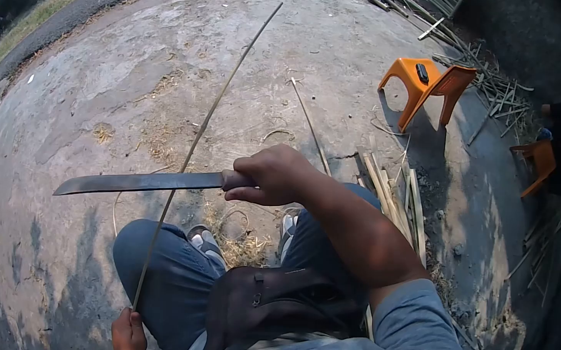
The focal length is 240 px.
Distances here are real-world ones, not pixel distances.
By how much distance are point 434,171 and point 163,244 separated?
109.7cm

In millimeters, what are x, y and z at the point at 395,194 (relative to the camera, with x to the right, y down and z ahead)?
(443, 68, 826)

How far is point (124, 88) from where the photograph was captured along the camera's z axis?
95.1cm

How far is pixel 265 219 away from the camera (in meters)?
0.814

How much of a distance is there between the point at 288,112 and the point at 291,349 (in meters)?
0.882

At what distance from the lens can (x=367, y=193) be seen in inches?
17.00

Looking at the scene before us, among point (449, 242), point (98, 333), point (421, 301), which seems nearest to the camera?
point (421, 301)

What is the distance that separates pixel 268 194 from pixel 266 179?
2.2 cm

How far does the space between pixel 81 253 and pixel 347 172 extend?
110.5 centimetres

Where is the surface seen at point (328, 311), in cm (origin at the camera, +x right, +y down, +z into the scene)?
(7.4, 19.0, 28.9)

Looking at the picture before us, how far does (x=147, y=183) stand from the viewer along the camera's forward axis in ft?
0.986

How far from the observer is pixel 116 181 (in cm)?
28.5

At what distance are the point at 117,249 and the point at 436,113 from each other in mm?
1392

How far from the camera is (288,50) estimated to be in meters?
1.130

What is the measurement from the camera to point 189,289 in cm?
36.8

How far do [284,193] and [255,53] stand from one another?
1001 mm

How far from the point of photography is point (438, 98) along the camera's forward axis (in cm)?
104.0

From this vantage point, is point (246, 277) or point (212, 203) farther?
point (212, 203)

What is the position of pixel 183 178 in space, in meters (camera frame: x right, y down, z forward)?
(-0.142, 0.004, 0.326)

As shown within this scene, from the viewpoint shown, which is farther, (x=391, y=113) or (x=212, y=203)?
(x=391, y=113)

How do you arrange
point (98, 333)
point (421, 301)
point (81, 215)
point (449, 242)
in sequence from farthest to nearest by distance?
point (449, 242)
point (81, 215)
point (98, 333)
point (421, 301)

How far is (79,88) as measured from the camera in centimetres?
93.2

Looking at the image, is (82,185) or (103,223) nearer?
(82,185)
